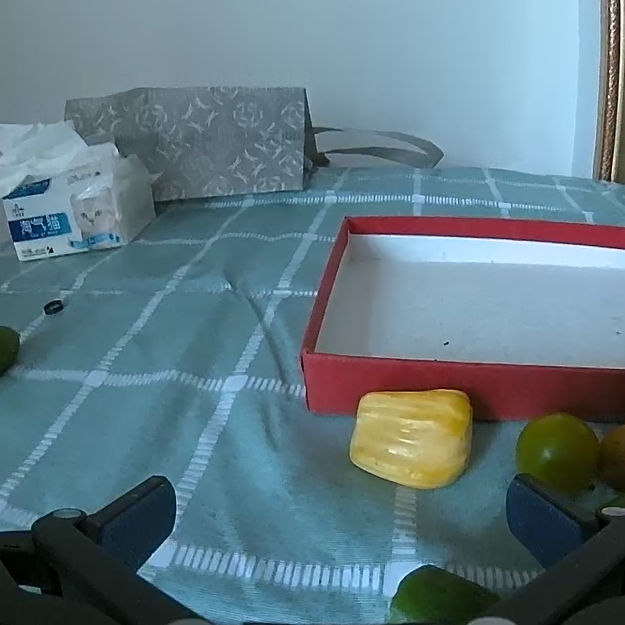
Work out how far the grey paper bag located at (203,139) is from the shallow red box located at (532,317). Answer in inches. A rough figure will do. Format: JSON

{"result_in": 16}

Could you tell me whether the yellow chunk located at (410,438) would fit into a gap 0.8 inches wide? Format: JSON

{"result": false}

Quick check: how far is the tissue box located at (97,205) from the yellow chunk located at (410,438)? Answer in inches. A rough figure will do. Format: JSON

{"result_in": 15}

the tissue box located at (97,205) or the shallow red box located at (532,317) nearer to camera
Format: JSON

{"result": "shallow red box"}

